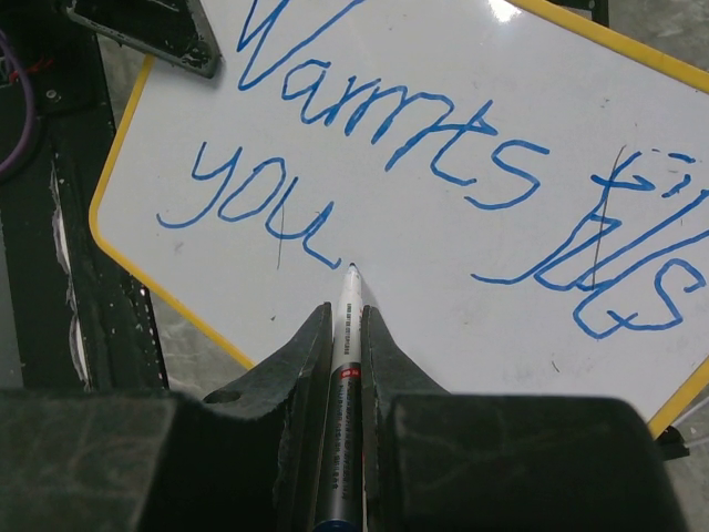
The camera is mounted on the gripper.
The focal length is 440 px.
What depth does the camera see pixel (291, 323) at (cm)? 22.5 centimetres
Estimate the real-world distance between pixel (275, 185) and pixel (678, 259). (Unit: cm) 18.3 centimetres
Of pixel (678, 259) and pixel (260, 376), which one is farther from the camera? pixel (678, 259)
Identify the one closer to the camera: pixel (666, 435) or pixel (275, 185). pixel (275, 185)
